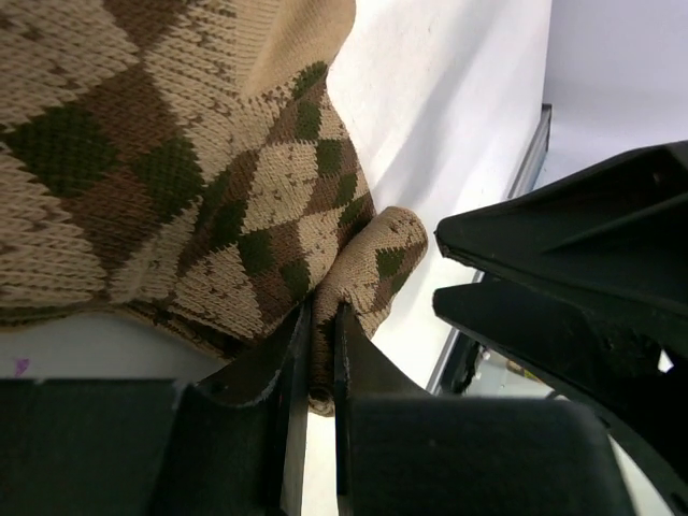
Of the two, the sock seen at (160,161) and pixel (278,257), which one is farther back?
My answer is pixel (278,257).
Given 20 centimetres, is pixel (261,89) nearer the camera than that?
Yes.
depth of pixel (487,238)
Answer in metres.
It's 0.148 metres away.
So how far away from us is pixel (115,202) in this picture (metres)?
The camera is 0.071 metres from pixel (115,202).
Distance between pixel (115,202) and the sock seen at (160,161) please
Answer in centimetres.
roughly 1.1 centimetres
